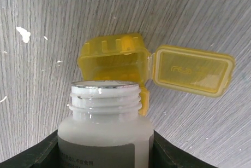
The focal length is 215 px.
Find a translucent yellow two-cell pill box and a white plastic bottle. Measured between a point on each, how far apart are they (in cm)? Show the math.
Translucent yellow two-cell pill box: pixel (113, 61), depth: about 12.2 cm
White plastic bottle: pixel (104, 134), depth: about 9.2 cm
Gap across the image: about 3.8 cm
Depth gap = 12.2 - 9.2 = 3.0 cm
Total distance = sqrt(gap across the image^2 + depth gap^2) = sqrt(3.8^2 + 3.0^2) = 4.8 cm
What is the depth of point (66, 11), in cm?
11.9
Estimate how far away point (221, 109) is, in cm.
19.3
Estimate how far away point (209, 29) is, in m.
0.13
